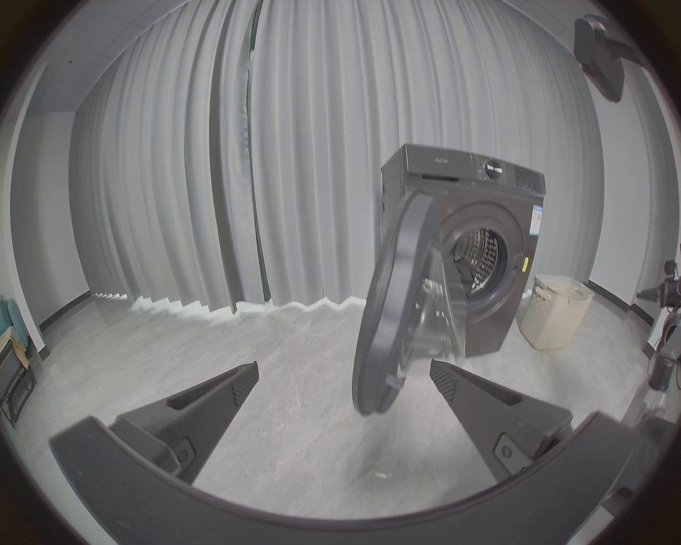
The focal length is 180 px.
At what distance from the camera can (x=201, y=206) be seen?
2.946 ft

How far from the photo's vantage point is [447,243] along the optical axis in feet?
1.799

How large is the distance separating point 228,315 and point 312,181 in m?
1.059

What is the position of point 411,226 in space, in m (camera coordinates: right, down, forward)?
(0.089, -0.057, 0.216)

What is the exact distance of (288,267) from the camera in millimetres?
1208

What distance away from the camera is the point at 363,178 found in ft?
3.216

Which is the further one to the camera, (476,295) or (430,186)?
(476,295)

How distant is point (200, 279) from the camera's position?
3.352 ft

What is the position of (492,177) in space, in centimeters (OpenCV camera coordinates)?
(48.0, -29.6, 43.4)

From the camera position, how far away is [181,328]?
100.8 cm

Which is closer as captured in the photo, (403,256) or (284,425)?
(403,256)

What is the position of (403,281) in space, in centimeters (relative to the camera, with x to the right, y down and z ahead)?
(7.5, 1.1, 20.9)

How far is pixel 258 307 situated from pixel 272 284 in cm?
23.6

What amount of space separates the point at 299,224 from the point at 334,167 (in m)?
0.389

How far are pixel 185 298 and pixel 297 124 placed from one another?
1.420m

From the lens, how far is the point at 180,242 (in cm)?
104.1

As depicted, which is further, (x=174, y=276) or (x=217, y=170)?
(x=174, y=276)

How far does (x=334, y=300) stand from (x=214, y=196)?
3.328 feet

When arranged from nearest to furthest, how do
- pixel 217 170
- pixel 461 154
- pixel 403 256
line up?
1. pixel 403 256
2. pixel 461 154
3. pixel 217 170

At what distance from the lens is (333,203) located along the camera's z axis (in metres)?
1.030

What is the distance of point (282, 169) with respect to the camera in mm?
959

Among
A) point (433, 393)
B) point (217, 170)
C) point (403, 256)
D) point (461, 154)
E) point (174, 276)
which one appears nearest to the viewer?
point (403, 256)

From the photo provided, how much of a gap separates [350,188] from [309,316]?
83.0 cm
